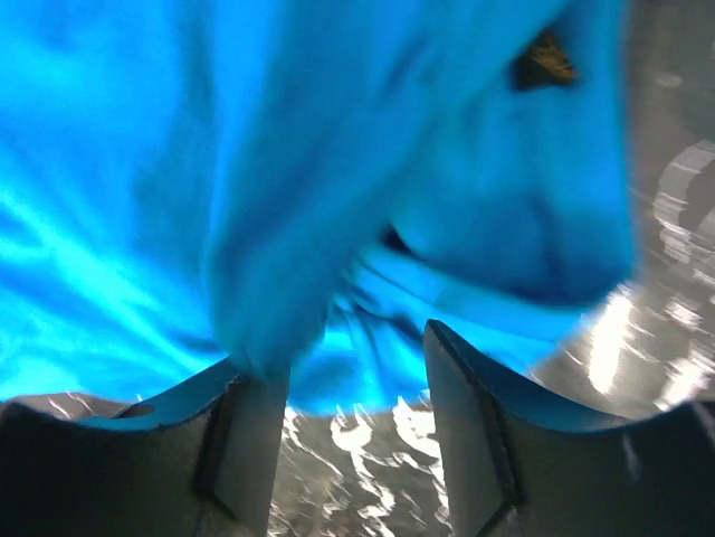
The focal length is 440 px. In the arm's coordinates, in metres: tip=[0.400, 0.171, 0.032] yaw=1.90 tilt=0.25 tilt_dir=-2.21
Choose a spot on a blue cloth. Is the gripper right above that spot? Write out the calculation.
Blue cloth: at (336, 168)
Going straight down, the gripper lands at: (356, 330)
Error right in the image ≈ -0.002 m
Error up in the image ≈ 0.064 m
Image right, in the arm's axes = (cos(yaw), sin(yaw)) = (cos(1.90), sin(1.90)) = (-0.323, 0.946)
Image up, in the arm's axes = (-sin(yaw), cos(yaw)) = (-0.946, -0.323)
Move = error right · image right + error up · image up = -0.002 · (-0.323, 0.946) + 0.064 · (-0.946, -0.323) = (-0.060, -0.023) m
Goal = tip + move = (0.400, 0.171) + (-0.060, -0.023) = (0.340, 0.148) m
Distance to move = √((-0.060)² + (-0.023)²) = 0.064 m
Lined up (within 0.02 m)? 0.064 ≥ 0.02, so no
